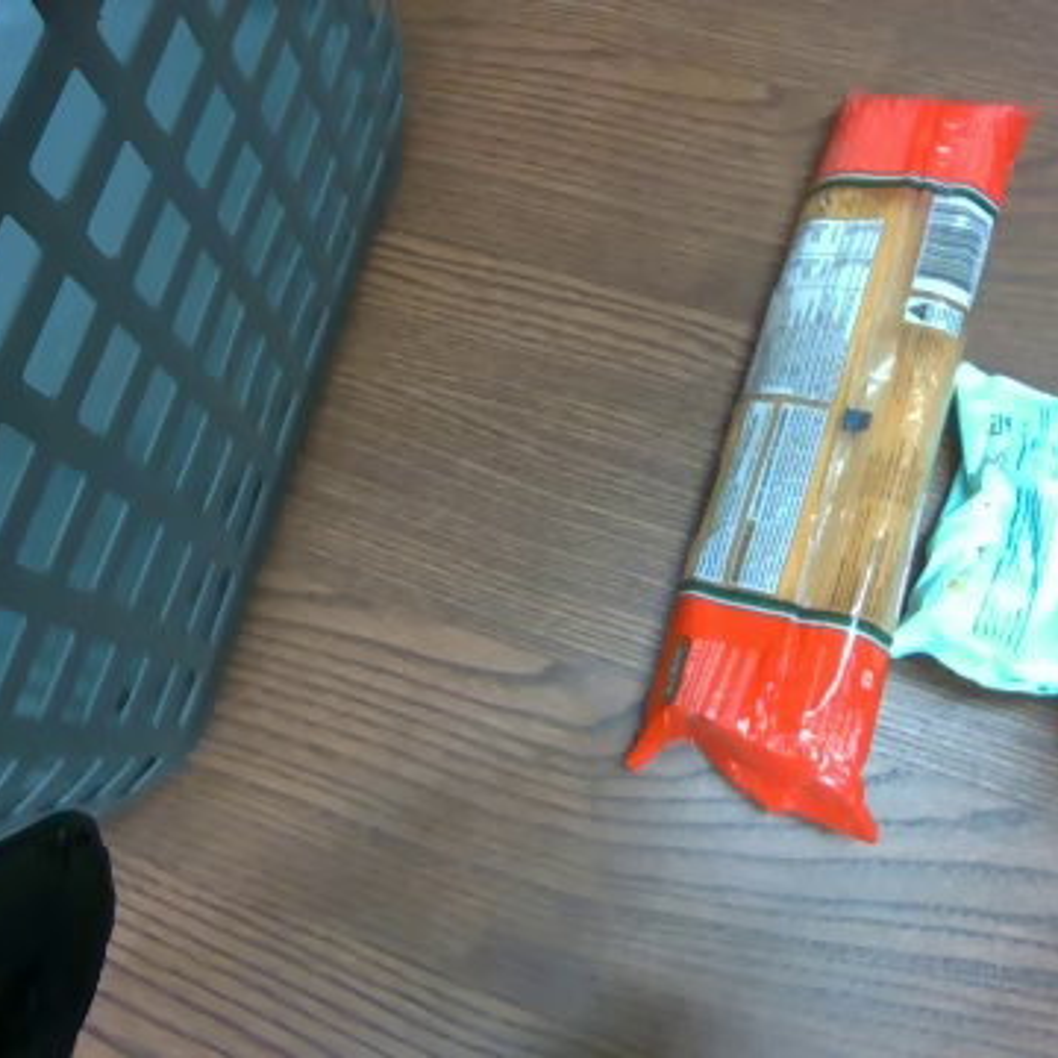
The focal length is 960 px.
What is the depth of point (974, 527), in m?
0.349
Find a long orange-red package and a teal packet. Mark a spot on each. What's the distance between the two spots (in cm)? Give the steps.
Long orange-red package: at (777, 648), depth ≈ 32.9 cm
Teal packet: at (1038, 530), depth ≈ 34.2 cm
Offset across the image ≈ 10.5 cm
Depth offset = 34.2 - 32.9 = 1.3 cm
Total distance = √(offset across the image² + depth offset²) = √(10.5² + 1.3²) = 10.6 cm
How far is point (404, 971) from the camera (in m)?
0.342
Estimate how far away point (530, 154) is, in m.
0.436
